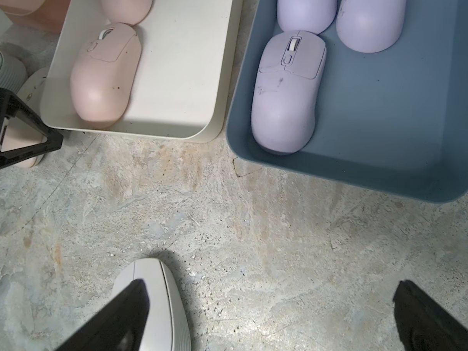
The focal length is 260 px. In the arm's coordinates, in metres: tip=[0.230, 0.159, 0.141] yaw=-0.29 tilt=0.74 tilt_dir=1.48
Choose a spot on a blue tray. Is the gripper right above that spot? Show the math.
Blue tray: at (412, 119)
Where the gripper would land: (295, 254)
Error right in the image ~ 0.105 m
Error up in the image ~ 0.110 m
Image right, in the arm's axes = (cos(yaw), sin(yaw)) = (cos(-0.29), sin(-0.29)) = (0.958, -0.286)
Image up, in the arm's axes = (-sin(yaw), cos(yaw)) = (0.286, 0.958)
Move = error right * image right + error up * image up = 0.105 * (0.958, -0.286) + 0.110 * (0.286, 0.958) = (0.132, 0.075) m
Target = tip + move = (0.230, 0.159) + (0.132, 0.075) = (0.362, 0.234) m
Distance to move = sqrt(0.132**2 + 0.075**2) = 0.152 m
Lined up (within 0.02 m)? 0.152 >= 0.02, so no
